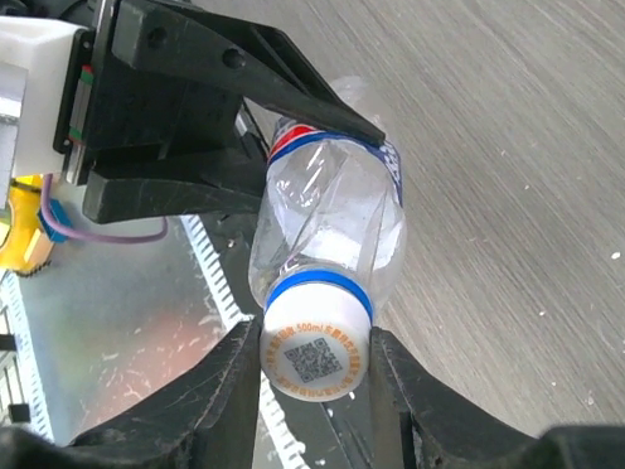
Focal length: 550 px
Query: Please say whether the bottle is narrow enough for gripper fingers that open to 0.1 meters. Return a boolean.
Result: True
Query: In image coordinates, must the bottle move up or down to reach the red-white-blue Pepsi-style label?
Result: Up.
Query: With the white cap @ <316, 315> as the destination, does the red-white-blue Pepsi-style label travel closer to the camera or farther from the camera?
Result: Closer.
Query: Could you work out how the white cap @ <316, 315> must move to reach the bottle @ <328, 246>, in terms of the camera's left/right, up/down and forward/back? (in metres)
Result: Right by 0.003 meters / up by 0.020 meters / forward by 0.043 meters.
